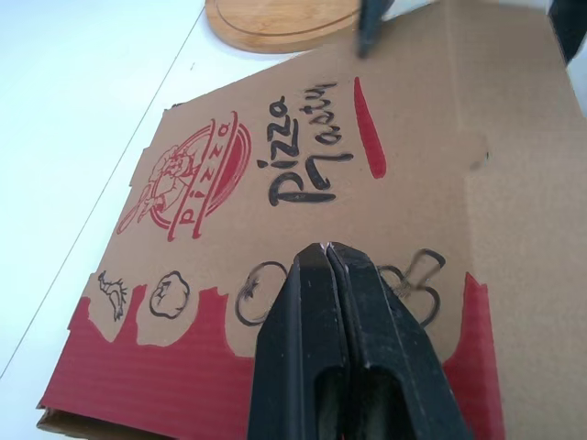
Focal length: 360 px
distance from camera to the wooden peel at <276, 22>	32.4 cm
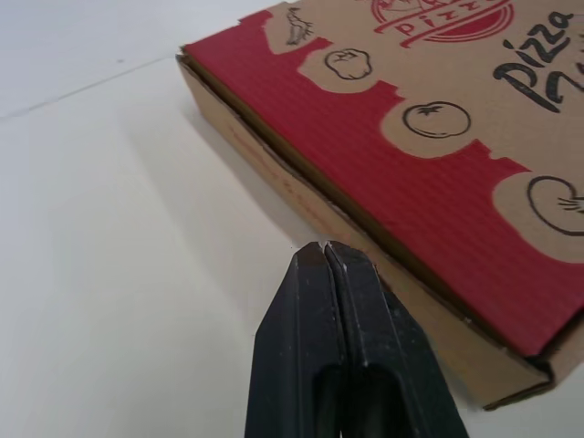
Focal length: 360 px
distance from camera to the pizza box at <429, 165>	11.4 cm
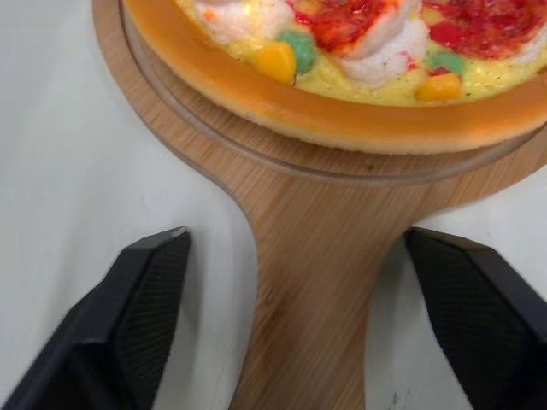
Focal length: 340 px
distance from camera to the wooden peel at <316, 255>	9.4 cm
